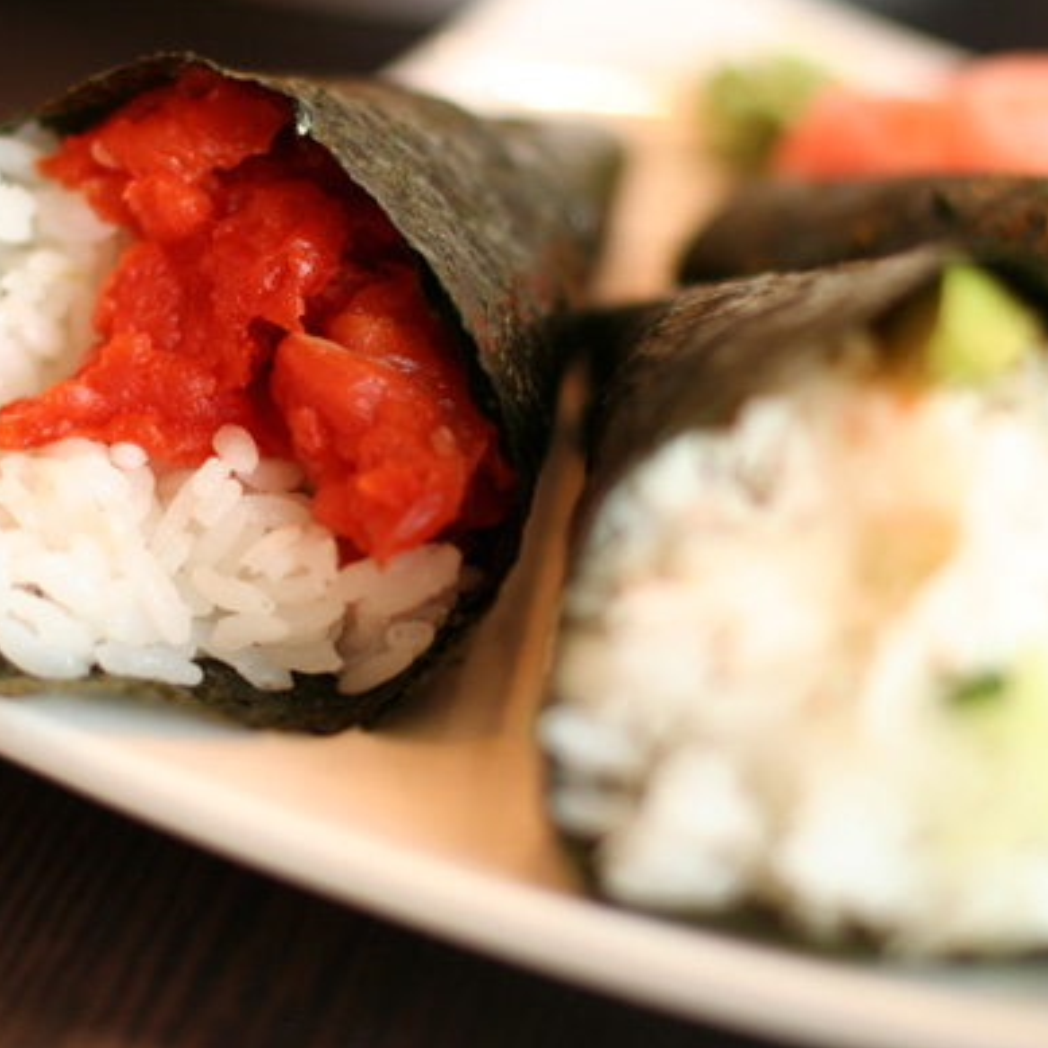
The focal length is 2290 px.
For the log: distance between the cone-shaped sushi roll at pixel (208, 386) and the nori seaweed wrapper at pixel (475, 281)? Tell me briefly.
~2 cm

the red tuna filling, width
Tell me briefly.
Somewhere near 3 cm.

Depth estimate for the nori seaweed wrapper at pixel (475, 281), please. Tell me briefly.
About 18 cm.

